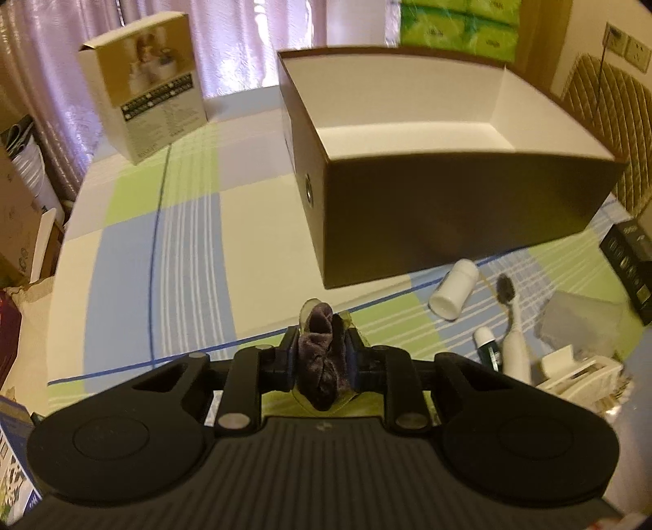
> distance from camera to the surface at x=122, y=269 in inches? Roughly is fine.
10 inches
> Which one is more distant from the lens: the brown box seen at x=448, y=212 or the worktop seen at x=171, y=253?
the worktop
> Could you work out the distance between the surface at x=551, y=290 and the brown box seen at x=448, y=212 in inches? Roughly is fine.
6 inches
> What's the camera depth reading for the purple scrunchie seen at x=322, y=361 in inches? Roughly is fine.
5 inches
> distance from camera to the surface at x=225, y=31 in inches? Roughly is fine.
37 inches
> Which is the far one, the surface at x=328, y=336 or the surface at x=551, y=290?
the surface at x=551, y=290
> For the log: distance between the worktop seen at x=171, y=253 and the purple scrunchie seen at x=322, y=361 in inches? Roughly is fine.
8 inches
